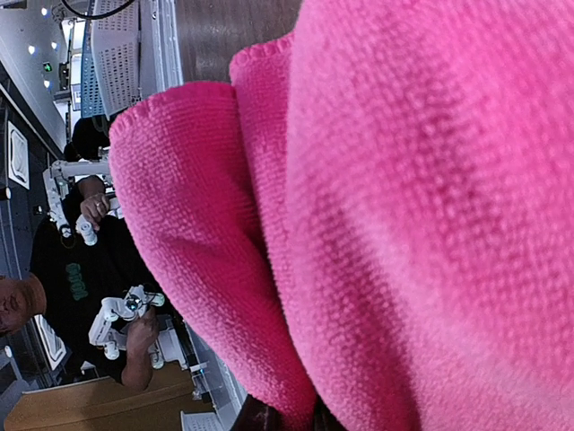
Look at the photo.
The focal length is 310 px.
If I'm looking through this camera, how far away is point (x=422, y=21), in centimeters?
3.8
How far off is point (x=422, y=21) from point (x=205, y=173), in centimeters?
5.2
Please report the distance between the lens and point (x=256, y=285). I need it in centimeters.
6.9
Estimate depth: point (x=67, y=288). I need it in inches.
29.5
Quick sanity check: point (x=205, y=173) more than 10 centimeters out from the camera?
No.
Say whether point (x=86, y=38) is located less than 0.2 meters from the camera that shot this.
No.
